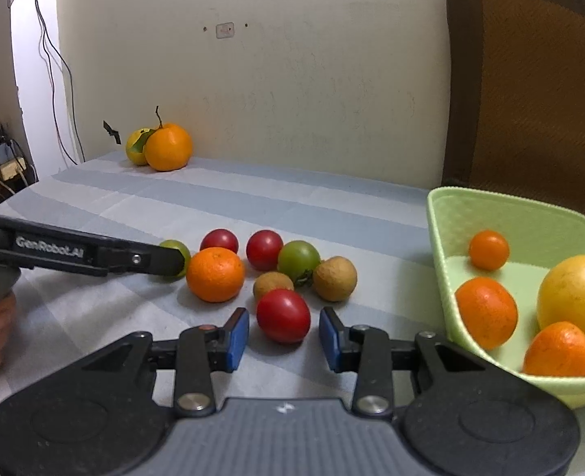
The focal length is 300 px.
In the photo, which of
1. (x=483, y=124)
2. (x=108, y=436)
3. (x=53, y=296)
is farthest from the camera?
(x=483, y=124)

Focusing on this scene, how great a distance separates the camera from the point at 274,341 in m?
0.161

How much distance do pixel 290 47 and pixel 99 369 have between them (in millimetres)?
414

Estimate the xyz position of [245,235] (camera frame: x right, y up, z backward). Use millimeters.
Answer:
(-40, 2, -261)

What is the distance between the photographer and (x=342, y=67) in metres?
0.341

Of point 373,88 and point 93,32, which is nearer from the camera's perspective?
point 373,88

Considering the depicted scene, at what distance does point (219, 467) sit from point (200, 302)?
159mm

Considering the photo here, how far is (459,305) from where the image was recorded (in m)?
0.133

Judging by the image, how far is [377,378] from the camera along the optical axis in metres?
0.066

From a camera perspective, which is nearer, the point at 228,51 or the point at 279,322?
the point at 279,322

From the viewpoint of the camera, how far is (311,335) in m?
0.164

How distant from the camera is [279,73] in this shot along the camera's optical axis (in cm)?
38.0

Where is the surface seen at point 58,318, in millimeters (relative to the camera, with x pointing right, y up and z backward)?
(-175, -59, -172)

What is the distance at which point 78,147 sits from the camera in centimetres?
66.3

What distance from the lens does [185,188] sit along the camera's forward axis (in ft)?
1.217

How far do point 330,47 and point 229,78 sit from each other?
6.51 inches

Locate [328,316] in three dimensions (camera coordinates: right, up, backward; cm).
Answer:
(1.5, -3.3, -12.4)

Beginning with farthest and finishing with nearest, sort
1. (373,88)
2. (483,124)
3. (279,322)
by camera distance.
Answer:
(373,88)
(483,124)
(279,322)

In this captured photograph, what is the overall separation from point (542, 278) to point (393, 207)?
0.559ft

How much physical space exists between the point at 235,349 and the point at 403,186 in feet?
1.111

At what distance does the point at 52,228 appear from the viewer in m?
0.104

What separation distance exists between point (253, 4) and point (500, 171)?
1.302ft

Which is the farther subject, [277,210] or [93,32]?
[93,32]
